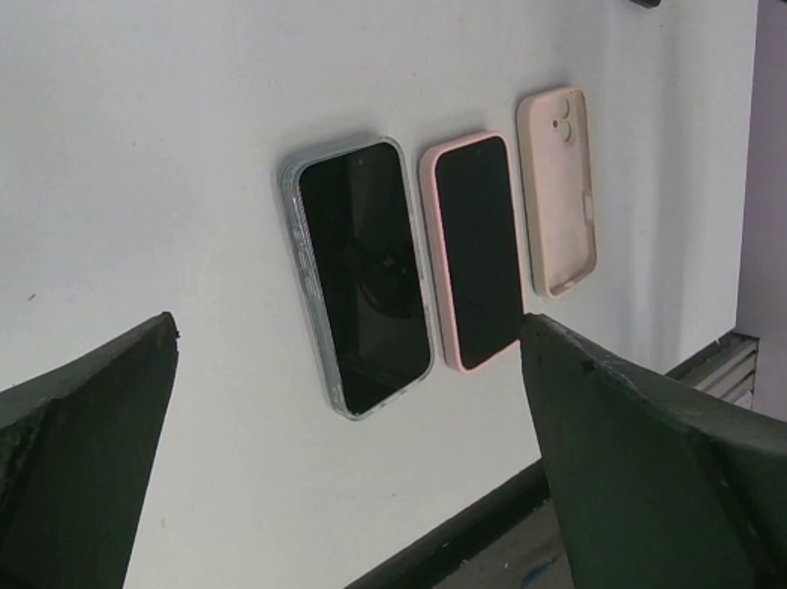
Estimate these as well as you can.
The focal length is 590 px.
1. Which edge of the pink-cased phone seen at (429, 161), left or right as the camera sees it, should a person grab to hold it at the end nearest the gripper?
Left.
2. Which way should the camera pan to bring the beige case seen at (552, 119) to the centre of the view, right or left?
Right.
